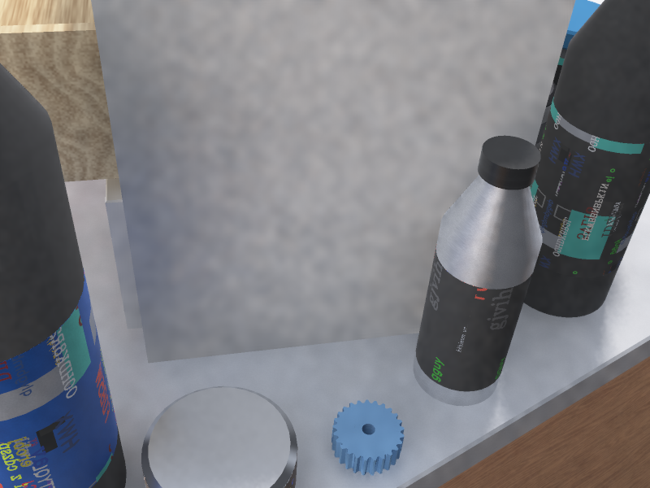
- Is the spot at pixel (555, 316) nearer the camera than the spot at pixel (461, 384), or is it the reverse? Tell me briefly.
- The spot at pixel (461, 384), by the look of it.
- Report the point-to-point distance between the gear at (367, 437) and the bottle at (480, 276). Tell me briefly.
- Best guess: 117 millimetres.
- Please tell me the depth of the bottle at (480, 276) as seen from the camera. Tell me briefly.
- Roughly 418 millimetres from the viewpoint.
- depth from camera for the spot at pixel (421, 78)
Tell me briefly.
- Approximately 399 millimetres.
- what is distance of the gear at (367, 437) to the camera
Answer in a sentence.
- It's roughly 453 millimetres from the lens.
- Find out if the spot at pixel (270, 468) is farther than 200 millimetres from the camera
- yes
